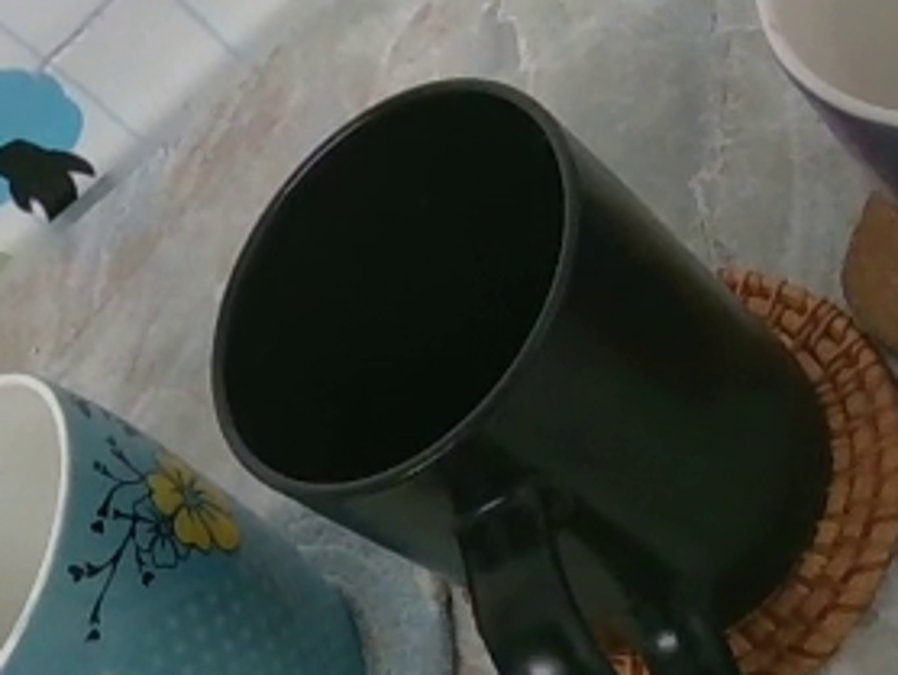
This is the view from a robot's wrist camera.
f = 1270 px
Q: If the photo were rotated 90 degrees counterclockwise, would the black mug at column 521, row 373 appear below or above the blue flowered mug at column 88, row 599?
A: above
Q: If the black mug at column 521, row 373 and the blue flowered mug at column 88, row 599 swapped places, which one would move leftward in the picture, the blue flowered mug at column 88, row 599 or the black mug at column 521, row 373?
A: the black mug
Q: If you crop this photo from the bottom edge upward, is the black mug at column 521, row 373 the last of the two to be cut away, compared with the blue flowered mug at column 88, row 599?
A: yes
